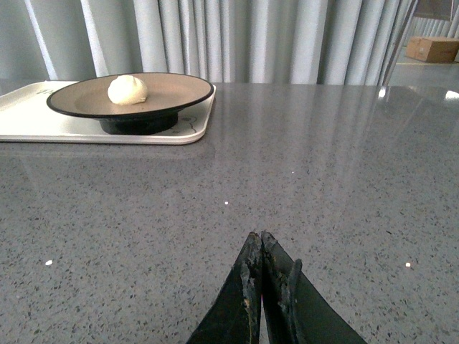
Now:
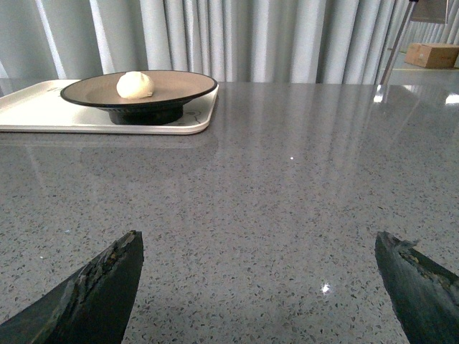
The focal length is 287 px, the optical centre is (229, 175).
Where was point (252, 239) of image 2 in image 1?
hidden
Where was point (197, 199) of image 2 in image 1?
[191, 223]
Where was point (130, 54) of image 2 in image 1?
[125, 53]
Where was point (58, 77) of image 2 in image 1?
[49, 78]
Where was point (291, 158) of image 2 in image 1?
[292, 172]
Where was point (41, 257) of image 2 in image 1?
[16, 297]
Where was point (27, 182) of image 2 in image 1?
[8, 202]
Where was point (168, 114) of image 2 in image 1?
[161, 122]
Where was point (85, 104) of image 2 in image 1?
[73, 114]
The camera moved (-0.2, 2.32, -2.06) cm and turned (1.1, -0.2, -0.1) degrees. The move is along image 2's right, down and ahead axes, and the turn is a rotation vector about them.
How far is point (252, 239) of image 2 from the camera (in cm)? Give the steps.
Match in image 1: hidden, so can't triangulate
Estimated depth: about 22.1 cm
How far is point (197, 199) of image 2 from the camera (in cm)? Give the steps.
Match in image 1: (191, 223)
Lens distortion: small
Without the rotation = (191, 223) rotated by (-1.1, 0.2, 0.1) degrees = (192, 229)
Shift in y = 229 - 199 = 30 px
Pixels from centre = 229 - 175 = 54 px
Depth = (focal length * move down - pixels from centre * move ahead) / shift = (287 * 2.32 - 54 * (-2.06)) / 30 = (665.84 - (-111.24)) / 30 = 777.08 / 30 = 25.9 cm
